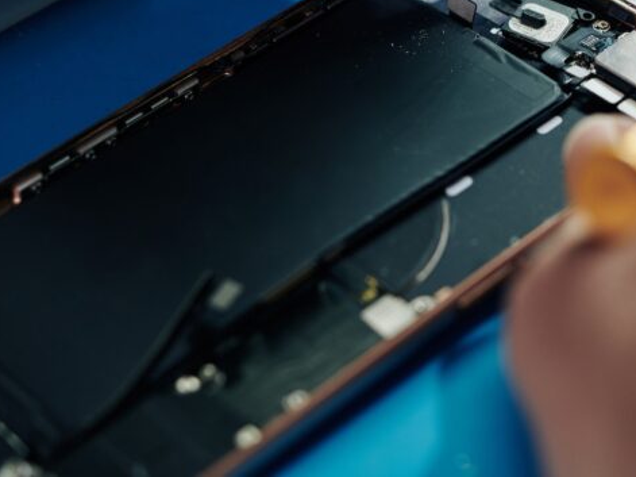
| depth reading for the black cable at column 149, row 360 (centimetres) | 32 |
| straight-line distance the black cable at column 149, row 360 to the point at column 508, row 176 (centimetres) | 7 |
| the point at column 485, row 137 ↔ the point at column 276, row 310 distance (centimetres) | 5 |
